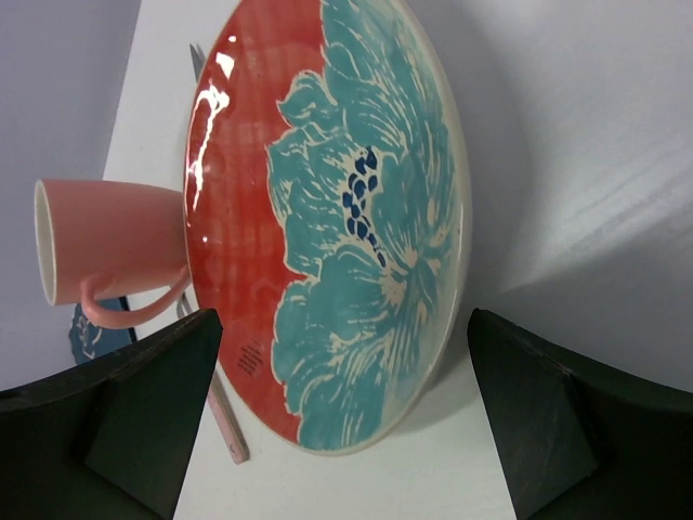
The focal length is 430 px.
**Question:** Robot, how far are your fingertips from the fork handle located at (230,424)?
**Answer:** 207 mm

**Question:** Does the mug located at (103,244) lie left or right of the jaws?
**Answer:** Left

**Question:** Am I, at my fingertips, closer than 80 mm to the plate located at (347,217)?
**Answer:** Yes

**Question:** Estimate the camera's range to the mug located at (103,244).
**Answer:** 259 mm

